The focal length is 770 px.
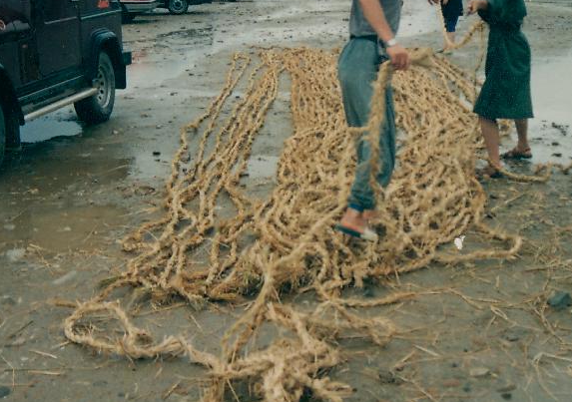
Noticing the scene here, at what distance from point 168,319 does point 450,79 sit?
24.4ft

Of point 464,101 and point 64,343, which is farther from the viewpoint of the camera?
point 464,101

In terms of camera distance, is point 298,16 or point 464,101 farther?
point 298,16

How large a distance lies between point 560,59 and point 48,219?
10079mm

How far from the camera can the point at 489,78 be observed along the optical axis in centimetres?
622

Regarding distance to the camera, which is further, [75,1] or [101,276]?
[75,1]

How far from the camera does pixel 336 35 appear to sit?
1688cm

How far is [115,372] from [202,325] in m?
0.53

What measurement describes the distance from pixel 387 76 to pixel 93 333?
2.06m

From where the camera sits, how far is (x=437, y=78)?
1040 centimetres

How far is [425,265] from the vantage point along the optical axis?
4.55 meters

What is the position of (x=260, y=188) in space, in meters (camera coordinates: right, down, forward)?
(-0.20, -0.11, 6.20)

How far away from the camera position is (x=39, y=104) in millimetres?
7407

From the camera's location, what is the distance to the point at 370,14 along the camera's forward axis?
4.35 m

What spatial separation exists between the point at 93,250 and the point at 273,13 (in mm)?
19787

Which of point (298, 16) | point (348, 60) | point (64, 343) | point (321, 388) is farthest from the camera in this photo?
point (298, 16)

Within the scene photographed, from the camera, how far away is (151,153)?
7472mm

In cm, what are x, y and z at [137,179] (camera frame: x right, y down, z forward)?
(-124, -19, 662)

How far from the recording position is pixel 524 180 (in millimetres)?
6126

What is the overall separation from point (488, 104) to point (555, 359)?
10.3ft

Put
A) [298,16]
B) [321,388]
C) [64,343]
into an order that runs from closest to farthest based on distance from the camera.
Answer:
[321,388]
[64,343]
[298,16]

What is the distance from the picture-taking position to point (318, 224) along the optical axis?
14.7 ft

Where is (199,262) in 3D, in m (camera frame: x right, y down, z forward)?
(-0.51, 0.36, 4.73)
